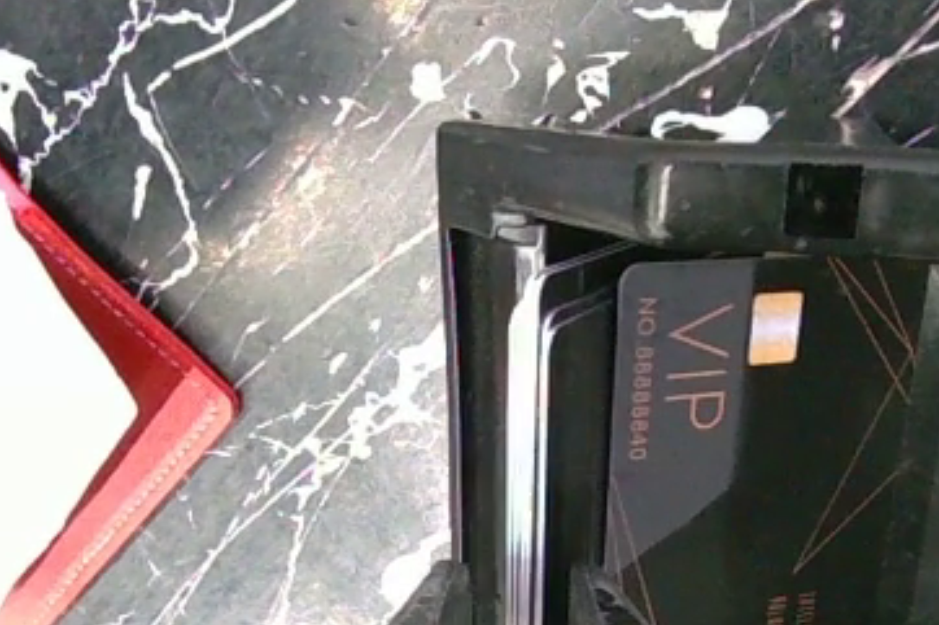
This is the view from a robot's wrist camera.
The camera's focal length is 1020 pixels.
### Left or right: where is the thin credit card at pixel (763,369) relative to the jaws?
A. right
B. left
A

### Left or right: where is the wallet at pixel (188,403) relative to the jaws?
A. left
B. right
A

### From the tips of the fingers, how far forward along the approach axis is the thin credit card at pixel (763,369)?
0.019 metres

